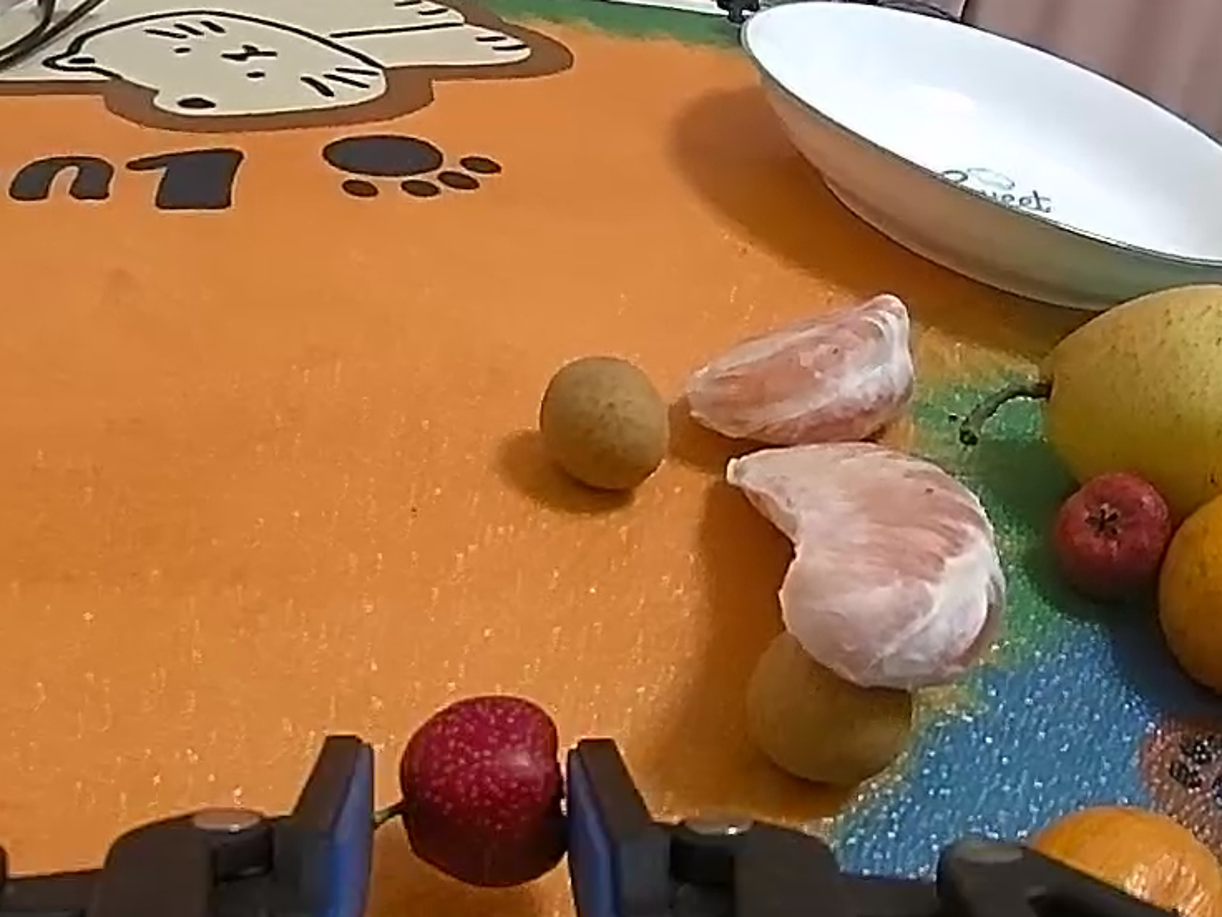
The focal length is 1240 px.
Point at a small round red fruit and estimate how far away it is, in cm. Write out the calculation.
Pixel: (483, 764)
Endpoints: (476, 698), (486, 886)
Apparent span = √((486 - 476)² + (886 - 698)²) = 188 px
Real span ≈ 2.3 cm
Depth = focal length · real span / apparent span = 1240 · 2.3 / 188 = 15.2 cm
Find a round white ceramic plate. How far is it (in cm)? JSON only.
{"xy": [1111, 188], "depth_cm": 41.5}
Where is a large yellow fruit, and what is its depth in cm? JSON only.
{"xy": [1202, 391], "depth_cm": 22.9}
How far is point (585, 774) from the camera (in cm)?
13.6
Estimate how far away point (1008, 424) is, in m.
0.292
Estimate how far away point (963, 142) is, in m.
0.431
